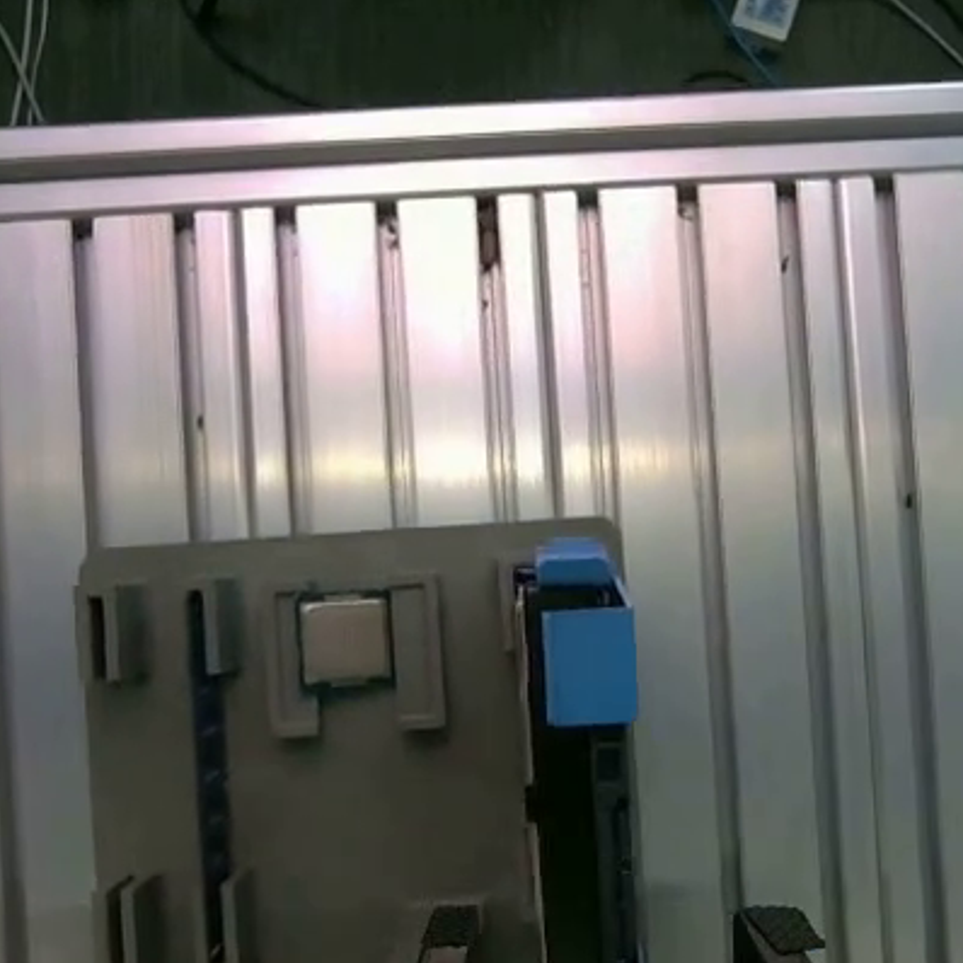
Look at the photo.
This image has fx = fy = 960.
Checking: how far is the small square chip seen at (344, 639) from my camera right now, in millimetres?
357 mm.

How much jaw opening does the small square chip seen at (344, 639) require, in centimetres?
3.3 cm.

